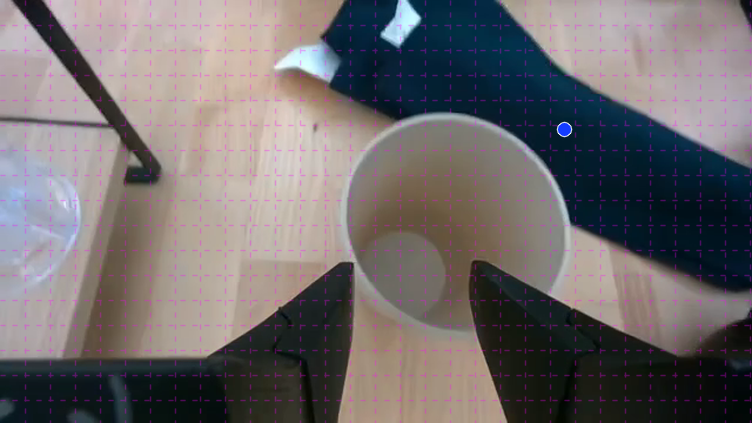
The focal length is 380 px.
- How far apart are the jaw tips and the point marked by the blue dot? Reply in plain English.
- About 191 mm straight-line.
